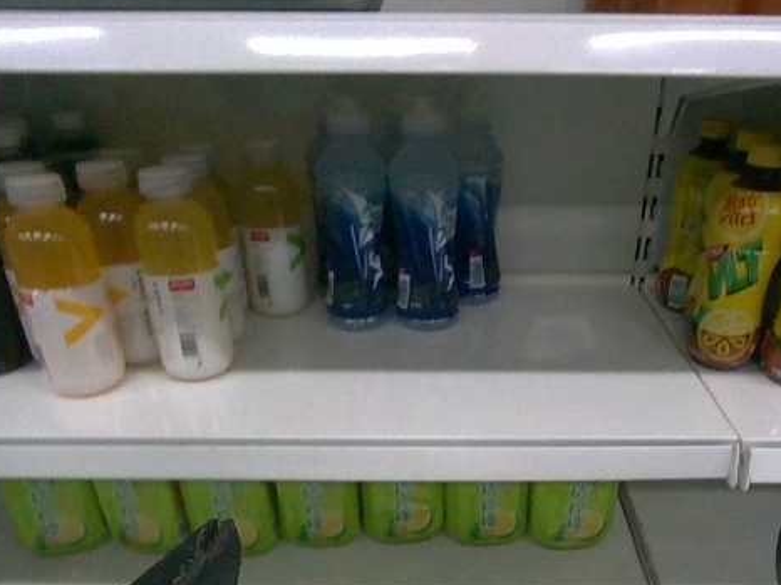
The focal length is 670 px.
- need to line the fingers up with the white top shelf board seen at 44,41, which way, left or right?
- left
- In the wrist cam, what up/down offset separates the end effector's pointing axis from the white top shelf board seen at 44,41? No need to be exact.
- up by 5cm
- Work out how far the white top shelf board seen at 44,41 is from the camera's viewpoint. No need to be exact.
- approx. 39cm
